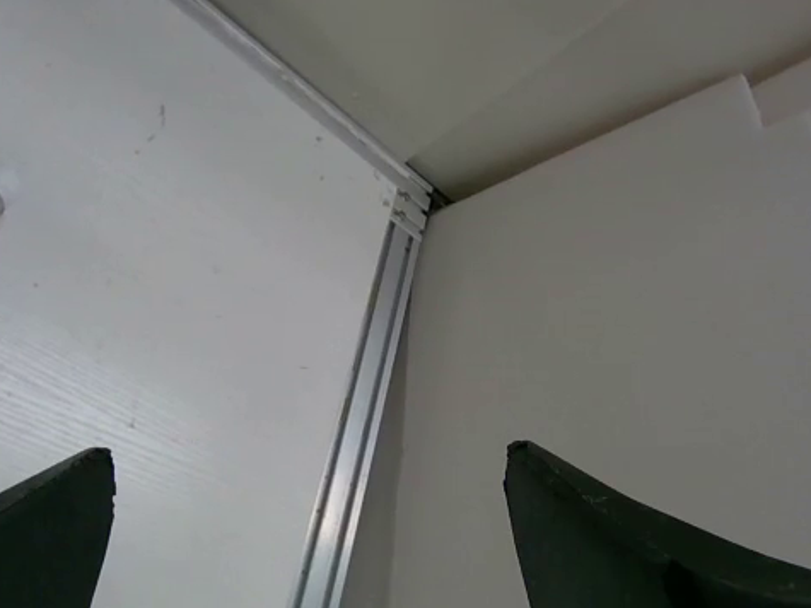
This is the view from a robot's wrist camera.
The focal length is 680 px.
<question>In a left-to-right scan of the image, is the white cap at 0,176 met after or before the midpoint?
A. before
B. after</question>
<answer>A. before</answer>
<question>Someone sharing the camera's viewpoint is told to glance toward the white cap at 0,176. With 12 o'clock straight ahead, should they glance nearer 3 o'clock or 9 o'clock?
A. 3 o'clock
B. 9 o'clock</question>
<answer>B. 9 o'clock</answer>
